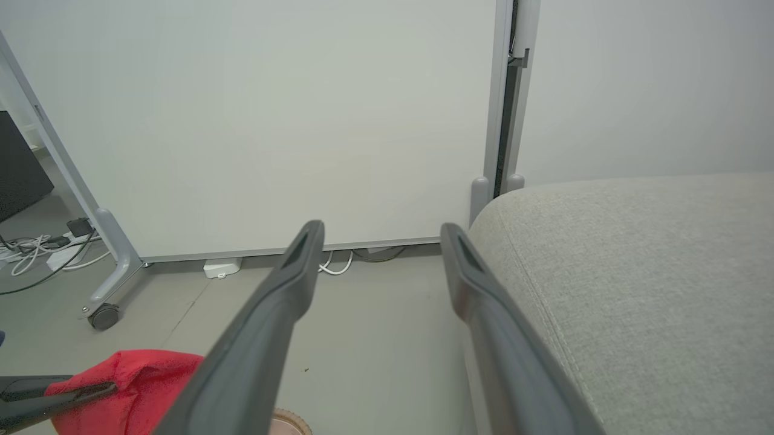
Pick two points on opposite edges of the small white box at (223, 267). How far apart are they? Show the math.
True span: about 9.9 cm
Edge pixels: (204, 269), (240, 267)
Span in pixels = sqrt((240 - 204)^2 + (269 - 267)^2) = 36 px
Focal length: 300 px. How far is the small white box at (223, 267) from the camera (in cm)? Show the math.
Depth = focal length * true span / span in pixels = 300 * 9.9 / 36 = 82.5 cm
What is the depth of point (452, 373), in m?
0.550
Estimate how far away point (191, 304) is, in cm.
75.9
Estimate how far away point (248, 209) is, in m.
0.738
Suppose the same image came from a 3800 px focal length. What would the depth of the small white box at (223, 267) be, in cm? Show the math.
Depth = focal length * true span / span in pixels = 3800 * 9.9 / 36 = 1045.0 cm
